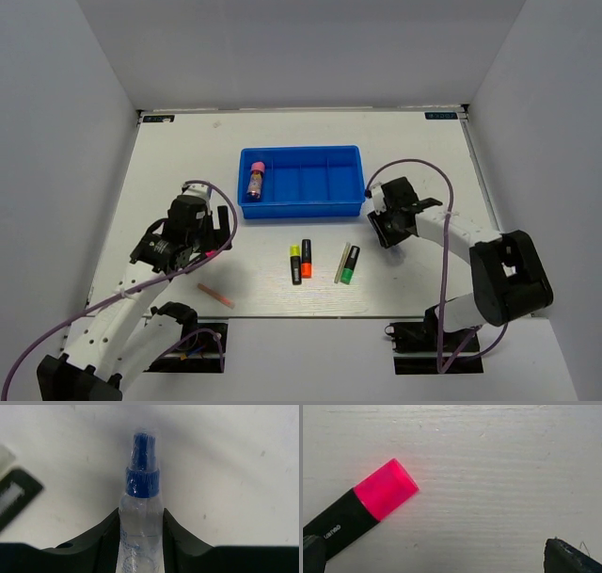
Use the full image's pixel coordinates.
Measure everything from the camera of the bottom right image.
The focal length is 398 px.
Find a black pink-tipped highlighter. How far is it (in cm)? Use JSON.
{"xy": [358, 507], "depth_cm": 24.2}
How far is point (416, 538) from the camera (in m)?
0.264
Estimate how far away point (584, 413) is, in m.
0.259
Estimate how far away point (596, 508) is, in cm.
27.0
